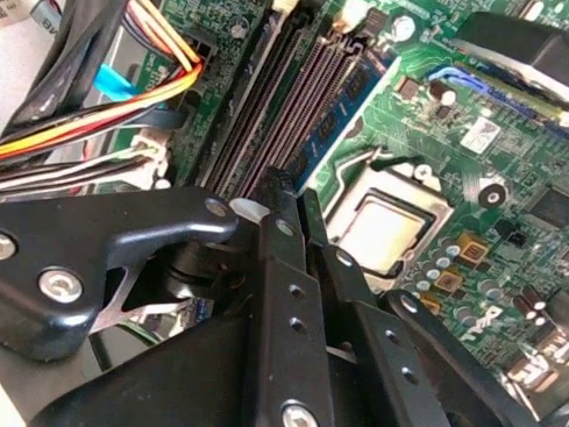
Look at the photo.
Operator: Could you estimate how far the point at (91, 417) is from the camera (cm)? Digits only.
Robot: 5.8
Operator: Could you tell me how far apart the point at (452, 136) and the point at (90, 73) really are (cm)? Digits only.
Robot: 13.9
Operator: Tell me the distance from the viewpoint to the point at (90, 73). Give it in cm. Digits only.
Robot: 12.3
